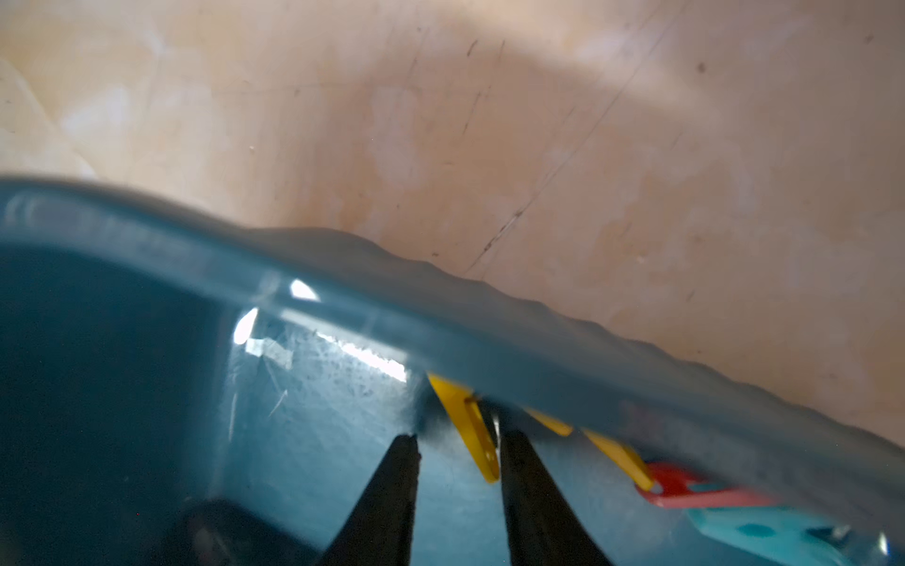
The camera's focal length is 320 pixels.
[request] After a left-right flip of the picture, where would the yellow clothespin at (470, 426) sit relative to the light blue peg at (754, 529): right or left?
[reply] Right.
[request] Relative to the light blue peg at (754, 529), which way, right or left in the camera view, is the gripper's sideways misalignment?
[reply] Left.
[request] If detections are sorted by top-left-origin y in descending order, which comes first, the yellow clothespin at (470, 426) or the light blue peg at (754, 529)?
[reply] The light blue peg.
